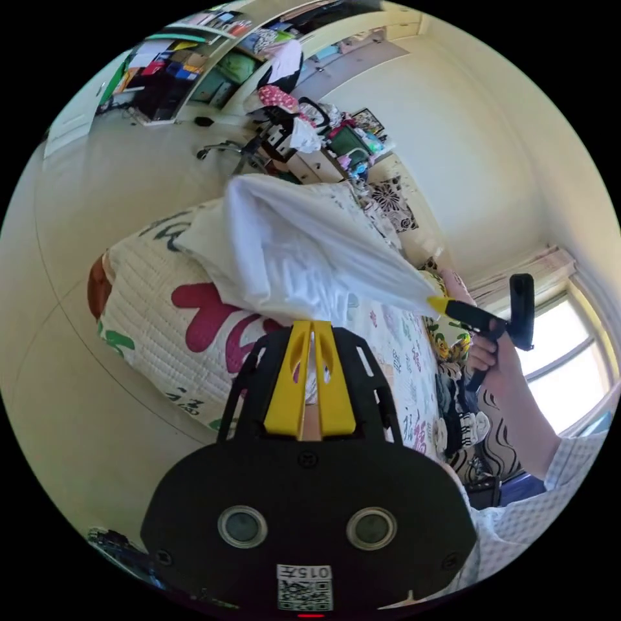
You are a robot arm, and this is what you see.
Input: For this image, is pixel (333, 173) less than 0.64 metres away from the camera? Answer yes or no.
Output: no
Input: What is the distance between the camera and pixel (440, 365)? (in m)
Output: roughly 1.47 metres
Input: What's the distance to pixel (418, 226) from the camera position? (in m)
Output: roughly 1.92 metres
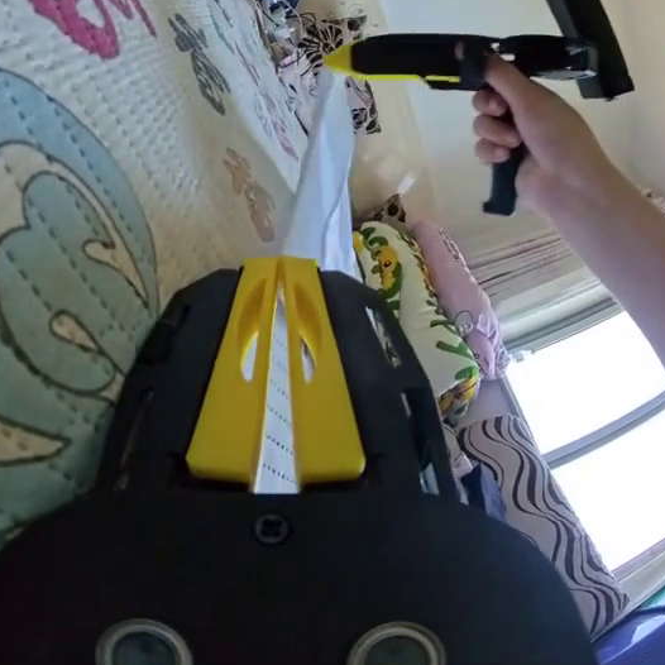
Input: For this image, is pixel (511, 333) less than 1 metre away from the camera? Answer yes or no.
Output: no
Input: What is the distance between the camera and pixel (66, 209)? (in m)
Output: roughly 0.07 metres
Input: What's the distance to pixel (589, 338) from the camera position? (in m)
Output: roughly 2.26 metres
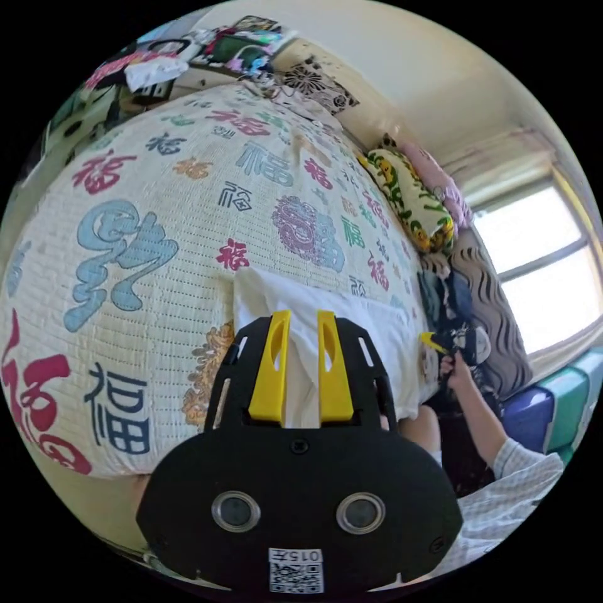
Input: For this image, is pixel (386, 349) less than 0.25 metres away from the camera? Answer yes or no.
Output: no
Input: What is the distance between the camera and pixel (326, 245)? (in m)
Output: roughly 0.41 metres
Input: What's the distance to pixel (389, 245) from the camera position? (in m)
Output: roughly 0.74 metres
